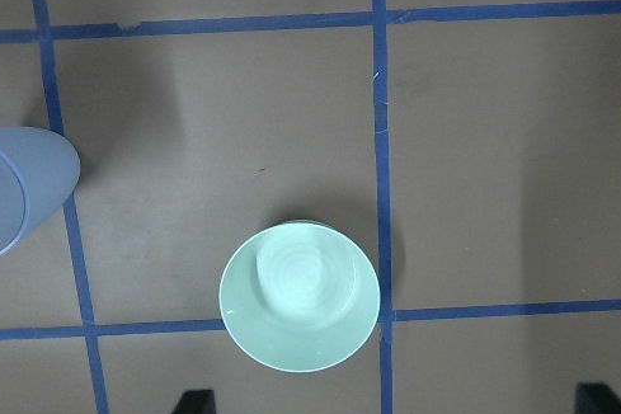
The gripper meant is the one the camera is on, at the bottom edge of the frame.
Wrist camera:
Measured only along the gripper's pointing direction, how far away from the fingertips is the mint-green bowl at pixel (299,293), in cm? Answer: Approximately 31.3 cm.
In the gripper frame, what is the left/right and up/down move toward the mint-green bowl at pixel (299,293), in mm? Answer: 54 mm to the left, 61 mm down.
